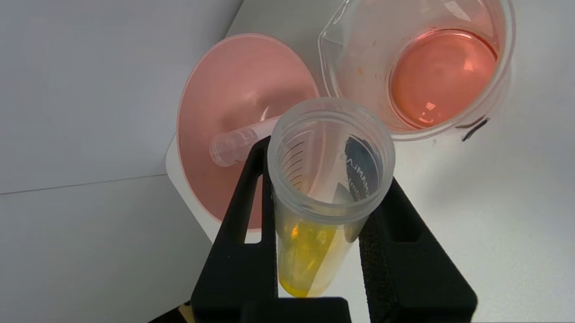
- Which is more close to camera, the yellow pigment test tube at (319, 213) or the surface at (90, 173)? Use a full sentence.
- Of the yellow pigment test tube at (319, 213) and the surface at (90, 173), nearest the camera position is the yellow pigment test tube at (319, 213).
